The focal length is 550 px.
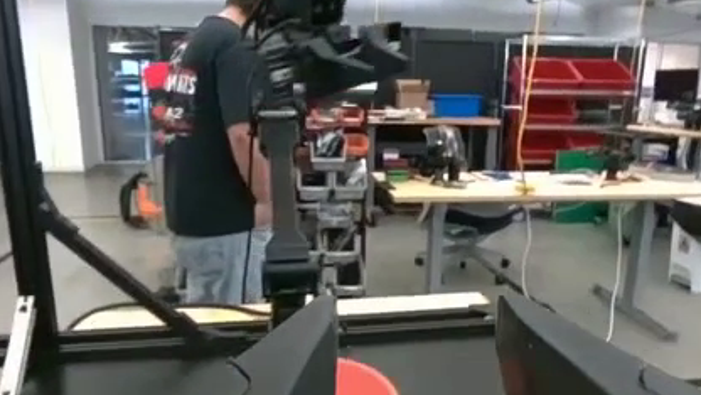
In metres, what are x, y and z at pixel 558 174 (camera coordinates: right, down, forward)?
(1.124, -0.120, 2.910)

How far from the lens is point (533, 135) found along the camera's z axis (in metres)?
4.88

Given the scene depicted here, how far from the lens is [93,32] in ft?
17.87

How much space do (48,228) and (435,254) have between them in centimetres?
228.1

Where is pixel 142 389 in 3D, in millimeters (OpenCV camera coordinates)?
(-279, 257, 721)

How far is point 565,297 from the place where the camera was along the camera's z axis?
3185 millimetres

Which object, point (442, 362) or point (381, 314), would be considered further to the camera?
point (381, 314)

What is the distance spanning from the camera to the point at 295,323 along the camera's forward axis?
89 millimetres

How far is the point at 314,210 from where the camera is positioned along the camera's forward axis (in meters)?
2.38

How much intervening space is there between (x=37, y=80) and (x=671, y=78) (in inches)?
223.55

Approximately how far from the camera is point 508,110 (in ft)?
15.95

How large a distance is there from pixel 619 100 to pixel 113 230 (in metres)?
4.51

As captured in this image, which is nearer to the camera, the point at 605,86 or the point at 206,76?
the point at 206,76

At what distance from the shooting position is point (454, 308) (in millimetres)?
958

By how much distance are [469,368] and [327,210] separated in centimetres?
164.9

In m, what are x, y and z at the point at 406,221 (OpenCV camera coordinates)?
(0.503, 0.221, 4.811)

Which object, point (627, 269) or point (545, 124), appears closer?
point (627, 269)

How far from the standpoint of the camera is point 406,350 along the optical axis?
0.83m

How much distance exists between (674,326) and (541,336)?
3.28 metres

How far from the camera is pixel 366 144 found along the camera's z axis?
2.42 meters

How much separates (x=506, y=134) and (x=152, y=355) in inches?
177.50

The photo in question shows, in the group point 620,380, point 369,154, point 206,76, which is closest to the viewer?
point 620,380

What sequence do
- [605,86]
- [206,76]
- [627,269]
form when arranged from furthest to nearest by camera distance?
[605,86], [627,269], [206,76]
